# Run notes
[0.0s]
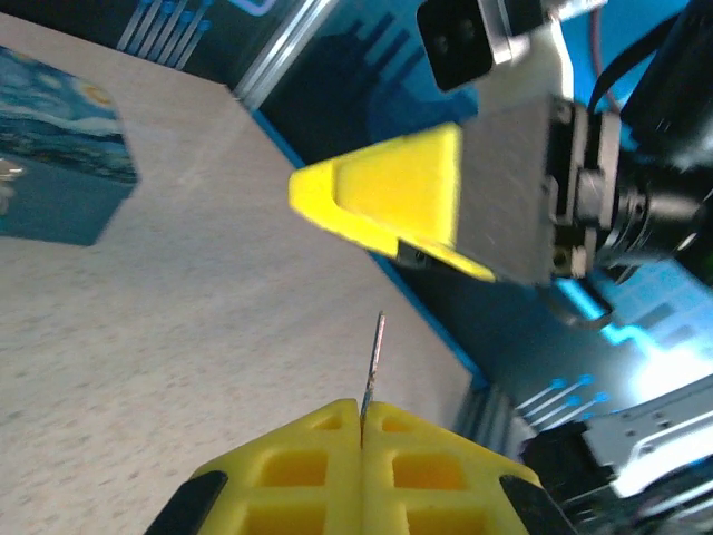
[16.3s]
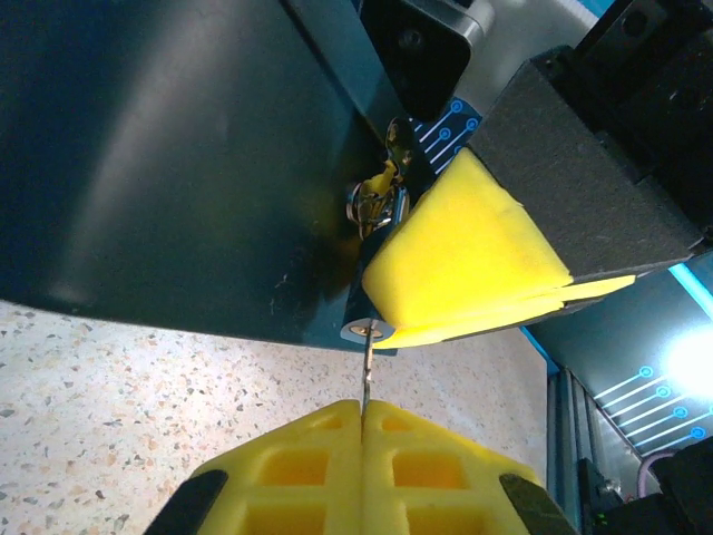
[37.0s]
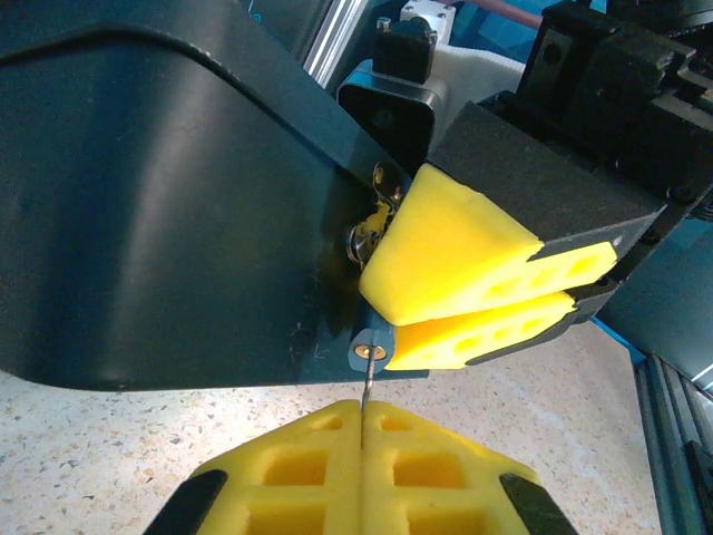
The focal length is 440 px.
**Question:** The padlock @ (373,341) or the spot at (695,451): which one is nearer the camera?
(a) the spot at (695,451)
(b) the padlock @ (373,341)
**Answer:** (b)

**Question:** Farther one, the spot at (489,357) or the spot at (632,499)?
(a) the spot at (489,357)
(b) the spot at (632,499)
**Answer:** (b)

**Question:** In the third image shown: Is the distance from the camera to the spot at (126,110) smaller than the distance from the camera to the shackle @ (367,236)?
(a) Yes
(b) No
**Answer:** (a)

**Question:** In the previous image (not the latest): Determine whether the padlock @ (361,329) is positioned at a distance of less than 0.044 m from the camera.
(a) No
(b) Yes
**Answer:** (a)

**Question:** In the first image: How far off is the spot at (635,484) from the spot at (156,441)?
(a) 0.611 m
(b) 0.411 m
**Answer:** (b)

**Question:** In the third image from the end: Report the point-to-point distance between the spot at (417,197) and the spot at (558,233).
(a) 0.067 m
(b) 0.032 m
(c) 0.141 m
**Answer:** (a)

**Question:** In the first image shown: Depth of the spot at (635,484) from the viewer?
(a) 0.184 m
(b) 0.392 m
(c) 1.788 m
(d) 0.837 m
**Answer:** (b)

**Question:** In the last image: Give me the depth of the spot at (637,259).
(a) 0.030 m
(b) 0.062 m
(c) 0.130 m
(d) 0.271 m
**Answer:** (c)

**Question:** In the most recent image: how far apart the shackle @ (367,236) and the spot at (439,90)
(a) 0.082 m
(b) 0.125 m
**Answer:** (a)

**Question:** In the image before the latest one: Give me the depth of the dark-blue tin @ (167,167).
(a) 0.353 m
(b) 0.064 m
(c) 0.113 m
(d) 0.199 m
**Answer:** (b)

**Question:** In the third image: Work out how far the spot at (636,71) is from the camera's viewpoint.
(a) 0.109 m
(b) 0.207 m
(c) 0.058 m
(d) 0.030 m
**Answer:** (a)

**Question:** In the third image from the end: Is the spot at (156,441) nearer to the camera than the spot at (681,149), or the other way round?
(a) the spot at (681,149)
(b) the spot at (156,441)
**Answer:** (a)

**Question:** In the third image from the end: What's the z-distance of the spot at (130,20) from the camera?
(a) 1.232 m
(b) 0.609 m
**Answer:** (b)

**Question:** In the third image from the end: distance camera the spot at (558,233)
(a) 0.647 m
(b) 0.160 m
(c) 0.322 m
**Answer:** (b)

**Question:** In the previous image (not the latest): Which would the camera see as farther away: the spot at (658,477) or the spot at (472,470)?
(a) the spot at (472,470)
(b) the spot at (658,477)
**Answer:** (b)

